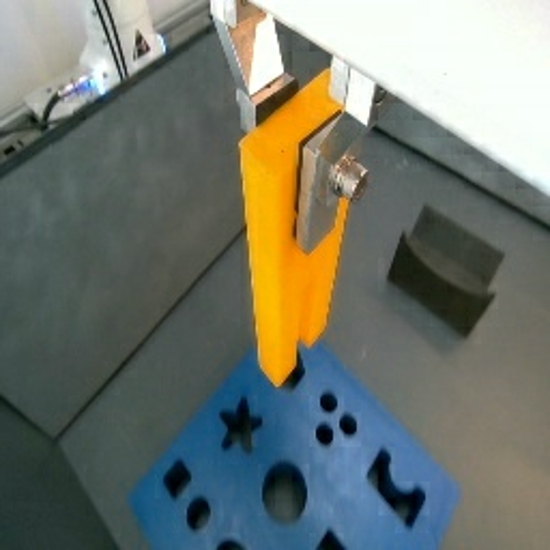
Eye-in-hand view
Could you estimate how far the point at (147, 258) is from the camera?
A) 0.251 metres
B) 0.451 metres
B
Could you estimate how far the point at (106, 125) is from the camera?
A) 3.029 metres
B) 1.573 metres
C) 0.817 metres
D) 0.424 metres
D
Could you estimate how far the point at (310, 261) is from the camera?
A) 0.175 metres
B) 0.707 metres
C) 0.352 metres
A
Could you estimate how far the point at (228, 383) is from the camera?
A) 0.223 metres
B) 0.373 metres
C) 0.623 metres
B
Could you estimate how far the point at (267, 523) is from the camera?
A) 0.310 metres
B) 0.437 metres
A
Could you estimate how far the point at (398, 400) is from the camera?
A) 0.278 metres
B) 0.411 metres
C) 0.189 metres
B
